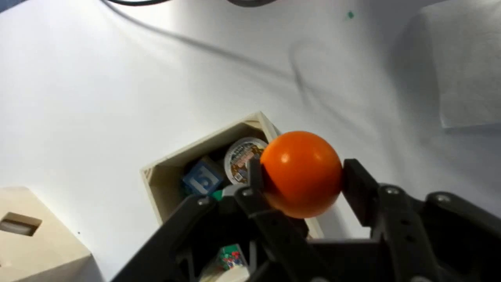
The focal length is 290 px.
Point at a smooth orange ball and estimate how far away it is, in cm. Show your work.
Location: (301, 174)
Edges: (296, 131), (307, 218)
Span in the image = sqrt((307 - 296)^2 + (218 - 131)^2) = 88 px
Actual span ≈ 4.8 cm
Depth = focal length * actual span / span in the image = 290 * 4.8 / 88 = 15.8 cm
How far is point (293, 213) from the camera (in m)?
0.156
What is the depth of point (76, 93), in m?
0.382
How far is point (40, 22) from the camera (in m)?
0.406
